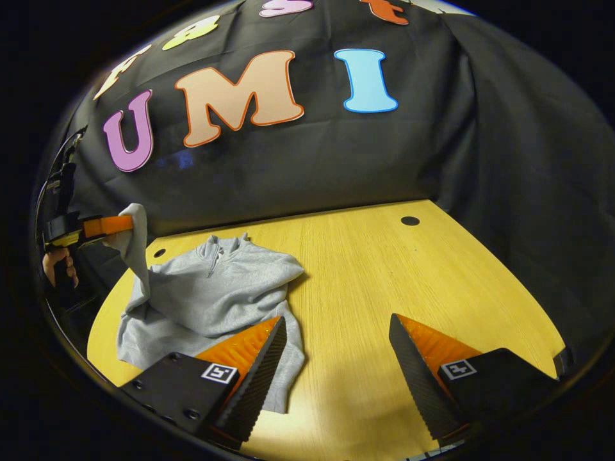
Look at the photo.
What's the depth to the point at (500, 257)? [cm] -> 54.5
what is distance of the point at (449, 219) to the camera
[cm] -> 49.7
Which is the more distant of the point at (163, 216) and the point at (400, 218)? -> point at (163, 216)
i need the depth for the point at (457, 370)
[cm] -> 5.0
